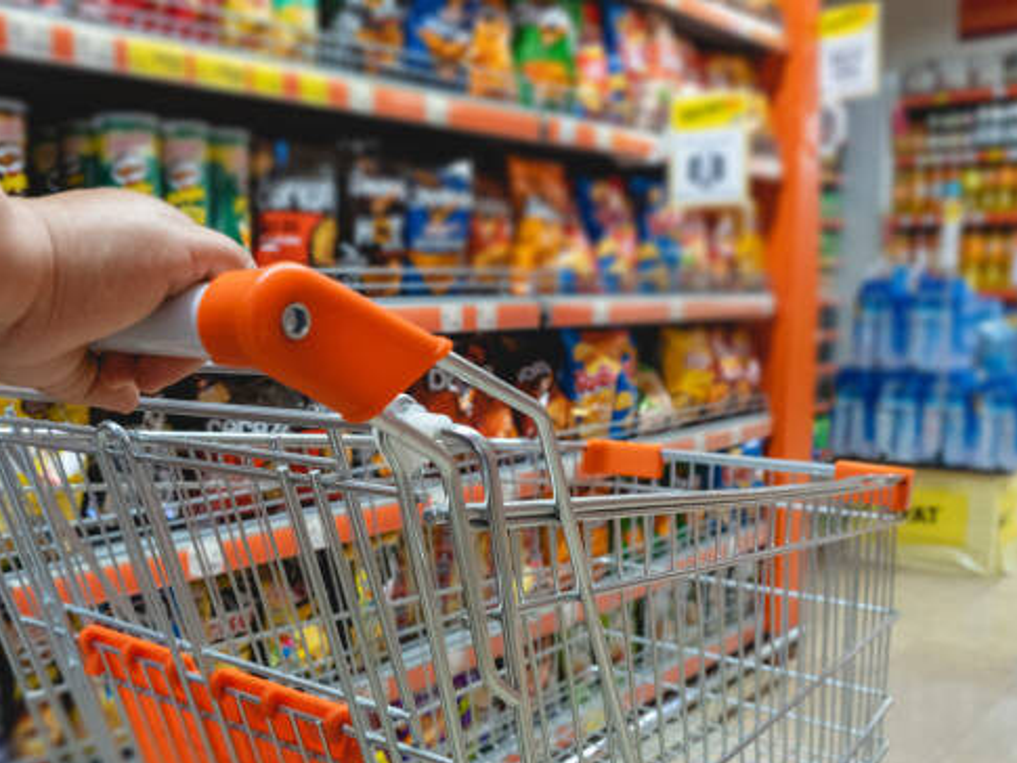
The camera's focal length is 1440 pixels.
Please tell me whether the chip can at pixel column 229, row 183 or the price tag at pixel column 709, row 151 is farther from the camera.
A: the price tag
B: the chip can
A
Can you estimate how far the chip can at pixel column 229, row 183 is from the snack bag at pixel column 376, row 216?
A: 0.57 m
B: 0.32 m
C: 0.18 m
B
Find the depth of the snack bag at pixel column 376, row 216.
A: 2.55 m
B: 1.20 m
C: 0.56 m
A
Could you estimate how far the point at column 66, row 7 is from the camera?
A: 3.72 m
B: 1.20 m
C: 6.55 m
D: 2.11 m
D
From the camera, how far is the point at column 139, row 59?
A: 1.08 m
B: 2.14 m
B
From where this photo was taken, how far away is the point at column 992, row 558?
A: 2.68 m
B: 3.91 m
B
